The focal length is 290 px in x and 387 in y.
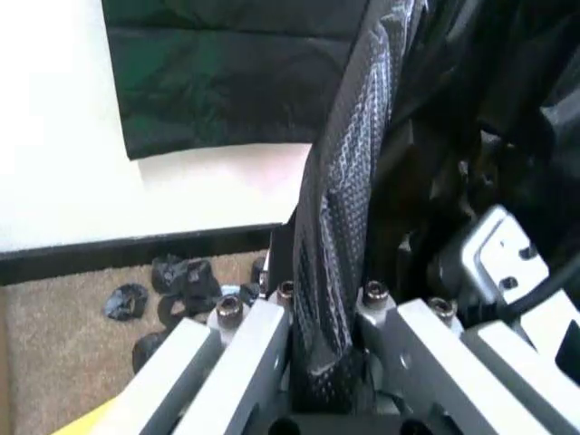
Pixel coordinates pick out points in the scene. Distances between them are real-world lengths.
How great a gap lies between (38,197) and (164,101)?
0.722ft

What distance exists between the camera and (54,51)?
12.13 inches

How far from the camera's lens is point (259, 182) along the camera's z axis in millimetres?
505

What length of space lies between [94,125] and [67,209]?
125 millimetres

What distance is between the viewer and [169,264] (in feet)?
1.758

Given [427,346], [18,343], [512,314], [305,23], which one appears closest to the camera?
[427,346]

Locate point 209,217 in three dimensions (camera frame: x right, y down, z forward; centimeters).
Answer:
(-14.1, -0.1, 52.3)

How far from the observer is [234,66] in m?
0.351

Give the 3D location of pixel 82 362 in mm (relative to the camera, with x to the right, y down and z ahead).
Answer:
(-303, 159, 425)

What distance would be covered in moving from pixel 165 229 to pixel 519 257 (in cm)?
49.1

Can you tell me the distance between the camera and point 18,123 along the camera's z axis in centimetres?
33.5

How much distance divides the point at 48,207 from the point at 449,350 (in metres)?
0.513

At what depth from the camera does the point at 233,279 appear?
1.831 feet

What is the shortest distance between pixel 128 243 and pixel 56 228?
0.326 feet

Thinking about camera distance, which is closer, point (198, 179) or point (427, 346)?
point (427, 346)

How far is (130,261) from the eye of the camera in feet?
1.699

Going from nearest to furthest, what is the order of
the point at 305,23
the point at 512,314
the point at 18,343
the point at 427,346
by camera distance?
1. the point at 427,346
2. the point at 512,314
3. the point at 305,23
4. the point at 18,343

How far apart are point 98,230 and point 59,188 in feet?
0.263

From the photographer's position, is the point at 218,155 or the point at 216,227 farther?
the point at 216,227

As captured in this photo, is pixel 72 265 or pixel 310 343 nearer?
pixel 310 343

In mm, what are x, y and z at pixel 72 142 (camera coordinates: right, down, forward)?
(-275, -72, 367)

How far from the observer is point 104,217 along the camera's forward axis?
1.490 ft

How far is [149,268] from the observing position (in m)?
0.531
